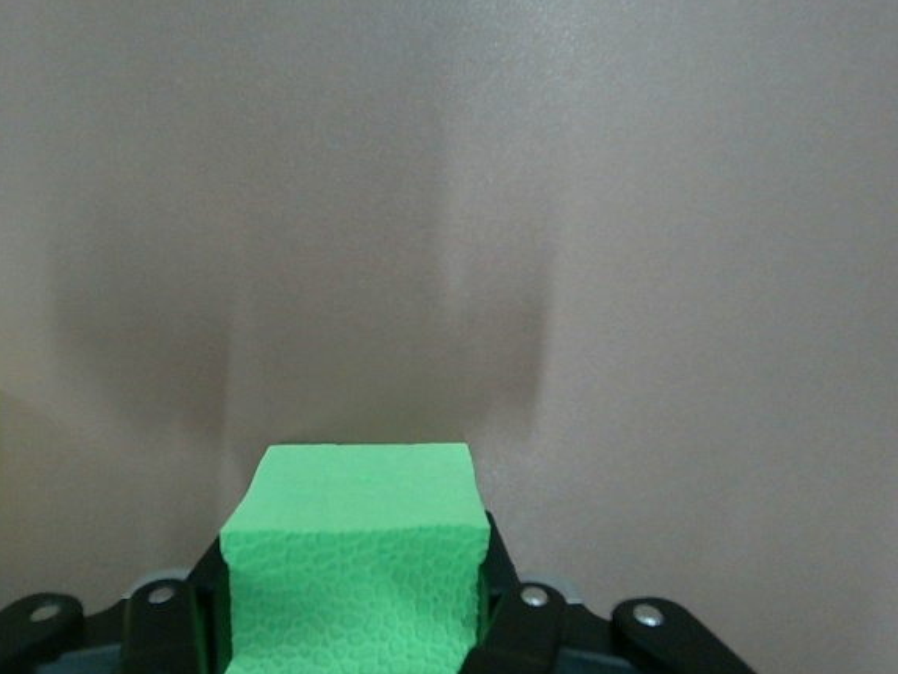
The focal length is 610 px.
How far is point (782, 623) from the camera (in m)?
0.191
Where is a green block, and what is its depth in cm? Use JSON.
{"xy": [356, 544], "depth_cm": 13.0}
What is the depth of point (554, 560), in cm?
18.9
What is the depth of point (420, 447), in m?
0.181
